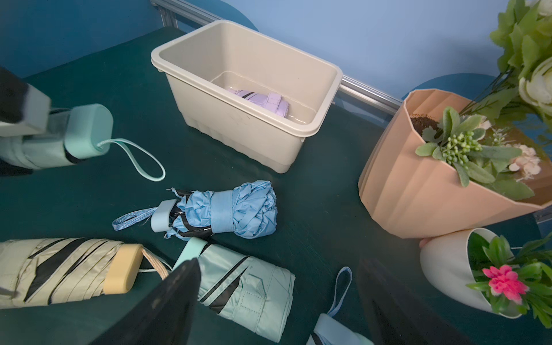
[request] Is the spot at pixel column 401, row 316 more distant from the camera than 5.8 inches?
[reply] No.
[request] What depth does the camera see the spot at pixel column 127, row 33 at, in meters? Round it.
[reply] 0.56 meters from the camera.
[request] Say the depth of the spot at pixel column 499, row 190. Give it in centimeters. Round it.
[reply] It's roughly 25 centimeters from the lens.
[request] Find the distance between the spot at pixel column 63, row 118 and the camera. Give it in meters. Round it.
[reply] It's about 0.17 meters away.
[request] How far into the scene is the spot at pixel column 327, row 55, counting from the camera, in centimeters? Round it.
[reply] Its depth is about 49 centimeters.
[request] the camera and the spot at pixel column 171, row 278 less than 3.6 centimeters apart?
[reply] No.
